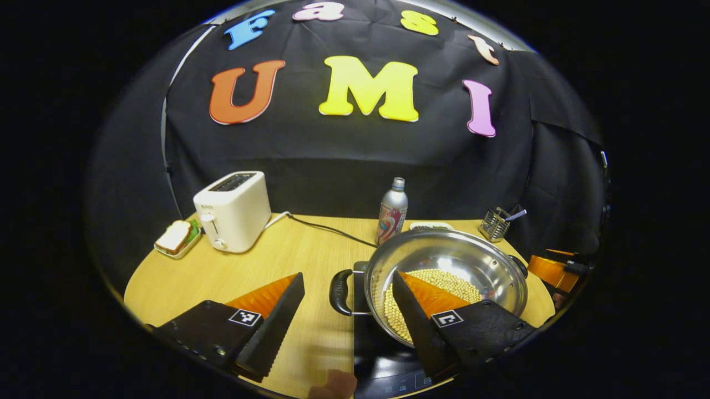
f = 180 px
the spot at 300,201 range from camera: 640 mm.
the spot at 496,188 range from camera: 611 mm.
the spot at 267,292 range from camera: 99 mm.
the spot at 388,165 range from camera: 606 mm.
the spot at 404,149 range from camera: 587 mm.
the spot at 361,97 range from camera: 500 mm.
